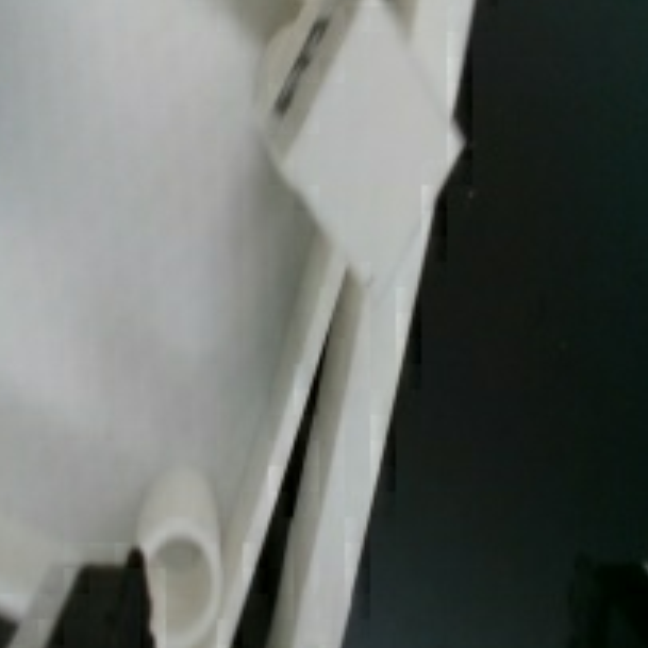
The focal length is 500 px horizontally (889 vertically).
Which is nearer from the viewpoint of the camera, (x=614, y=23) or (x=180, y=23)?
(x=180, y=23)

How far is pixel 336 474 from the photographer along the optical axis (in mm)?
196

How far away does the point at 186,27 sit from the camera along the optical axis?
0.588 feet

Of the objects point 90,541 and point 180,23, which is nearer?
point 180,23

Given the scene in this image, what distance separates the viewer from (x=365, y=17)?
0.403 ft

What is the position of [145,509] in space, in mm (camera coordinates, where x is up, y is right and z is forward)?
(-41, -70, 199)

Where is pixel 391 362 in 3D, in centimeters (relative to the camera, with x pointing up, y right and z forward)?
(-0.8, 2.6, 19.2)

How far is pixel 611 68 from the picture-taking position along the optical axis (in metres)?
0.23

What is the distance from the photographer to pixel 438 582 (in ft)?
0.84

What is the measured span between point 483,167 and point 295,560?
12.5 centimetres

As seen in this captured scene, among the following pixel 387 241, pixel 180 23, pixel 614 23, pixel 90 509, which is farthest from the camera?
pixel 614 23

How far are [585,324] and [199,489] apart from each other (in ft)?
0.62

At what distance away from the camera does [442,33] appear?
17.6 cm

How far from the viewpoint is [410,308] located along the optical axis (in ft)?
0.62

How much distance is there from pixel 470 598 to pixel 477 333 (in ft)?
0.27

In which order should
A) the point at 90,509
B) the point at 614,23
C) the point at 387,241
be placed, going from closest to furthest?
the point at 387,241 < the point at 90,509 < the point at 614,23

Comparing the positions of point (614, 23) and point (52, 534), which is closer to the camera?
point (52, 534)

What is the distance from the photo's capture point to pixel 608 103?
9.06 inches

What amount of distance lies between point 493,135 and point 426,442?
84mm

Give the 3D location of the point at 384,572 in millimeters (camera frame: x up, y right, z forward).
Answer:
(-69, 30, 247)

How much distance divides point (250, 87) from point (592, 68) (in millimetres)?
151

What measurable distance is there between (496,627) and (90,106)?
0.24 meters

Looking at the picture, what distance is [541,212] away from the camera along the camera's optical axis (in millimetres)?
232
